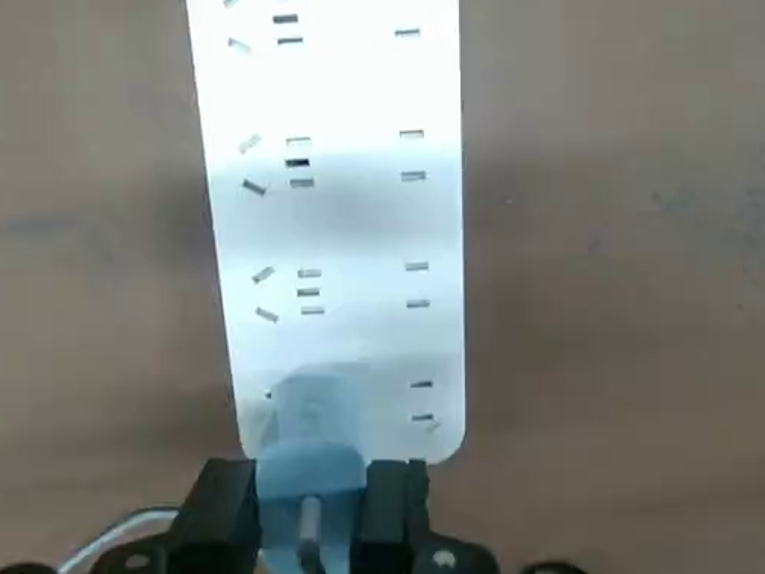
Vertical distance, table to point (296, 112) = 2.1 cm.
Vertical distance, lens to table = 21.1 cm.
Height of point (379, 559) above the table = 11.6 cm.
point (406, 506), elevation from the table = 10.4 cm.
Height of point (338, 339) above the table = 2.3 cm.
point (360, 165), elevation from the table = 2.1 cm.
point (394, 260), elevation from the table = 2.3 cm.
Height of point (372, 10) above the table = 1.9 cm.
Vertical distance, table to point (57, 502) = 0.0 cm.
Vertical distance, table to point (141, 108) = 0.0 cm.
